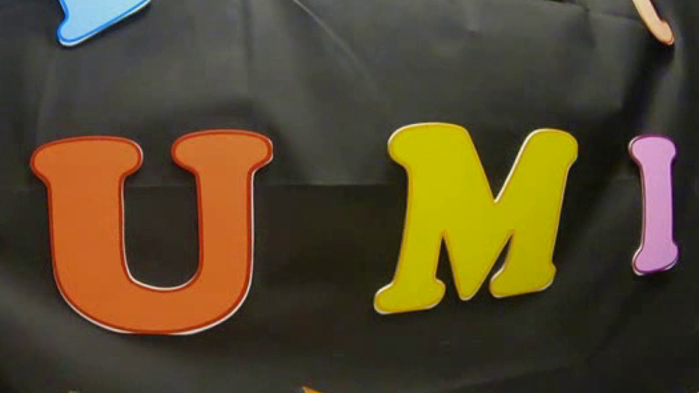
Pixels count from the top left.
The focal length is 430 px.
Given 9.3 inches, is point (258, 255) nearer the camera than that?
No.
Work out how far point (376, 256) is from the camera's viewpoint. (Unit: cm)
Somewhere near 54.1 centimetres.
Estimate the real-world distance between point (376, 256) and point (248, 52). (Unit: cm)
34.5 centimetres
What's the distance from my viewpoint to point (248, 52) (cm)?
53.2 centimetres from the camera.
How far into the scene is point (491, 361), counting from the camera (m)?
I'd estimate 0.572 metres.
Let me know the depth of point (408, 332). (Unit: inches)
Close to 21.7 inches.
